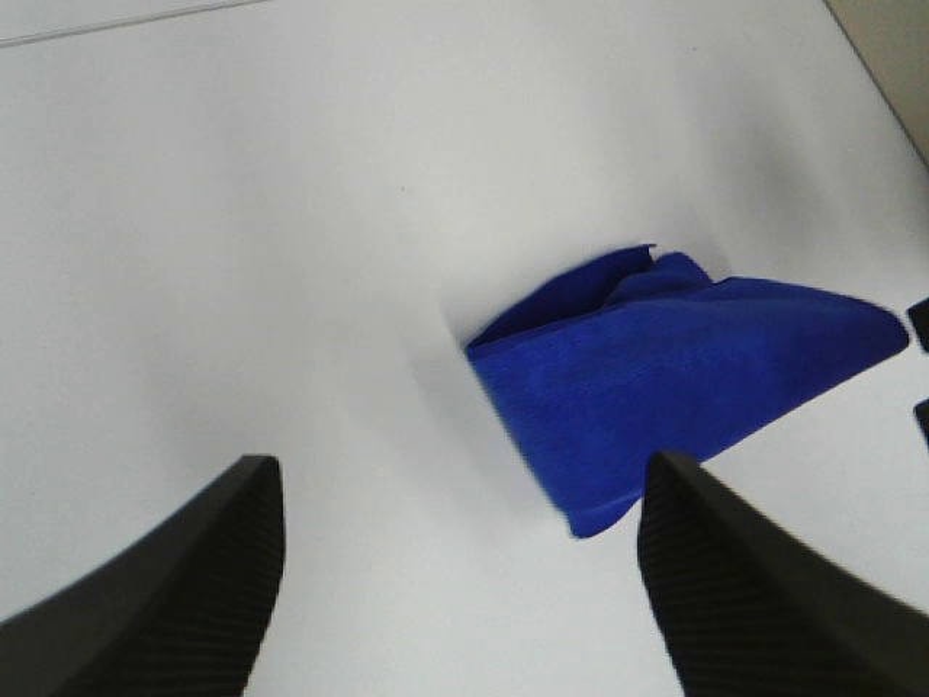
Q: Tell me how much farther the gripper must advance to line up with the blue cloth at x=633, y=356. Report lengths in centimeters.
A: 24.3 cm
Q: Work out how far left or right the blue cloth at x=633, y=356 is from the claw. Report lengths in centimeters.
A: Right: 9.4 cm
